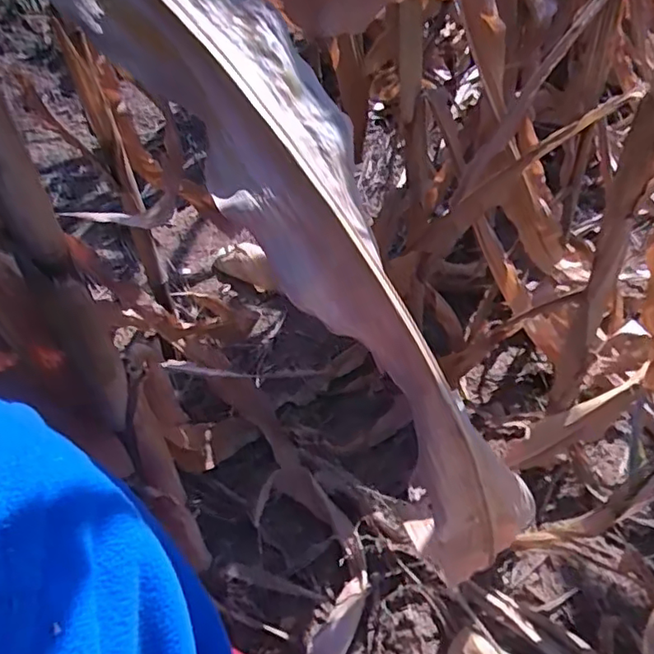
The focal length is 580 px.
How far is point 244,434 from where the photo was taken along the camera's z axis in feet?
3.249

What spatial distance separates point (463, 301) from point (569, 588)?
54.3cm

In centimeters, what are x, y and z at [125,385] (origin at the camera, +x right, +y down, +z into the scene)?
(-15.1, 4.3, 44.4)

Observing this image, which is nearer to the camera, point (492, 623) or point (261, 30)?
point (261, 30)

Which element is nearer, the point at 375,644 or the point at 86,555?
the point at 86,555

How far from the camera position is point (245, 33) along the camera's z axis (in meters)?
0.240

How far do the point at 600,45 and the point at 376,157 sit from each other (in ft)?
1.926

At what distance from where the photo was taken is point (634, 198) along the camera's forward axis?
56.4cm

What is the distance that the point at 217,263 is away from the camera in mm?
1297

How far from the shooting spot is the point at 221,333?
0.997 meters

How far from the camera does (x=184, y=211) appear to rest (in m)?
1.525

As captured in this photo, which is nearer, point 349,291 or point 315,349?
point 349,291

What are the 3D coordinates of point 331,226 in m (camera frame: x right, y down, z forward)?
(0.002, -0.038, 0.216)

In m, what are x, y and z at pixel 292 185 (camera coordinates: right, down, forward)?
(-0.013, -0.054, 0.217)

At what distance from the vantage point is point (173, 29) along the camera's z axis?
0.234 m

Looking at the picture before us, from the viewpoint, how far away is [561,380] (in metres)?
0.777

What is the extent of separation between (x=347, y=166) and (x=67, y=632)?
18.2 centimetres

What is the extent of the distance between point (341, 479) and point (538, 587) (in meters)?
0.286

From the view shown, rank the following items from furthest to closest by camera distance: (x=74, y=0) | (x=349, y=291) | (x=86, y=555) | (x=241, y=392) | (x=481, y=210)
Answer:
1. (x=241, y=392)
2. (x=481, y=210)
3. (x=74, y=0)
4. (x=349, y=291)
5. (x=86, y=555)

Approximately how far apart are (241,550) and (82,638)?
0.734 metres

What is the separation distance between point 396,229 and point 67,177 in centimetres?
124.8

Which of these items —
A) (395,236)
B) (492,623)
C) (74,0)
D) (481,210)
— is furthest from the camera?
(395,236)

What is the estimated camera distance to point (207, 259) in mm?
1333
